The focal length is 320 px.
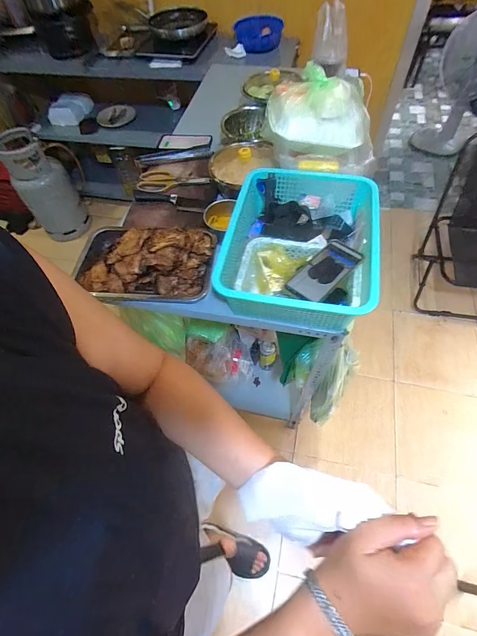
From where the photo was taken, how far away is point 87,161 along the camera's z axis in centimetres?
204.1

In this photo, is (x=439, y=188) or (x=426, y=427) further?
(x=439, y=188)

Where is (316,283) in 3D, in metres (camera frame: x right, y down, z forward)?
(0.146, -0.066, 0.609)

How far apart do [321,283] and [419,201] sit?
2.082 metres

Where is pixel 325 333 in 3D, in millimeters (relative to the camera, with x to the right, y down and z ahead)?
(177, 32, 665)

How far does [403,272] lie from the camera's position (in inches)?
71.01

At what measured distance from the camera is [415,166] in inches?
90.04

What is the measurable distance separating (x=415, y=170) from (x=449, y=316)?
4.072ft

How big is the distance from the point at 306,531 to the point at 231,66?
1.789m

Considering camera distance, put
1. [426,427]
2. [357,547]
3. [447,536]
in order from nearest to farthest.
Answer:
[357,547] < [447,536] < [426,427]

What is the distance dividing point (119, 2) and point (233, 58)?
66.7cm

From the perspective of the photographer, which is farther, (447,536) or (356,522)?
(447,536)

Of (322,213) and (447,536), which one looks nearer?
(322,213)

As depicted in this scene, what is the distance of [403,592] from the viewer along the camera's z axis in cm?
25.4

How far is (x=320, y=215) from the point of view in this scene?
0.775m

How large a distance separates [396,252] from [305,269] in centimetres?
152.7

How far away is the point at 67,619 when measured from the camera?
23.6 centimetres

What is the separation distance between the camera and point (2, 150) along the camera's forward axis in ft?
5.543

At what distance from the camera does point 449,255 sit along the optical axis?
66.49 inches

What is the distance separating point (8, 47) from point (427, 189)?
258.3 centimetres

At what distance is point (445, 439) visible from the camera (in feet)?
4.346

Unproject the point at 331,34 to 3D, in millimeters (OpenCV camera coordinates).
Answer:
(328, -994, 1140)

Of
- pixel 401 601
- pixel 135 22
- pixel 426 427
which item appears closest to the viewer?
pixel 401 601
